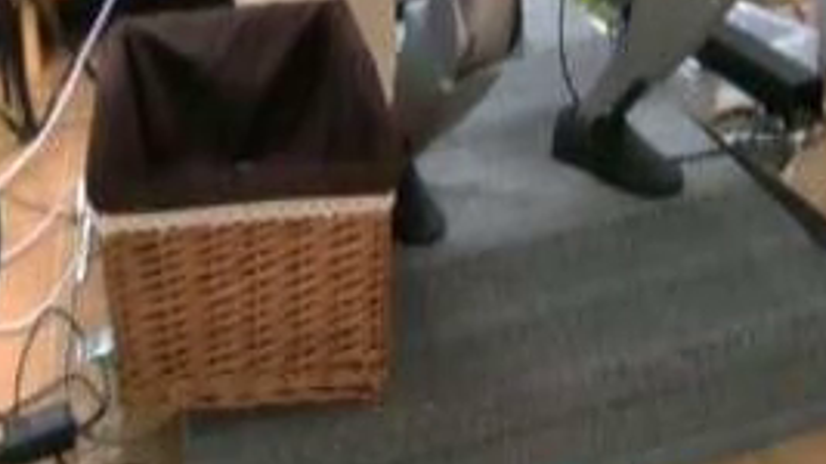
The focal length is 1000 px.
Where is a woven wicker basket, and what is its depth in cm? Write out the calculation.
Position in the image: (249, 307)
Edges: (111, 312), (389, 297)
Span in the image = √((389 - 111)² + (312 - 297)²) = 278 px
Real span ≈ 29.1 cm
Distance = focal length × real span / span in the image = 1000 × 29.1 / 278 = 104.7 cm
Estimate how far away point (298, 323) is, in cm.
105.4
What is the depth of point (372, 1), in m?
1.46
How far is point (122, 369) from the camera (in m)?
1.05
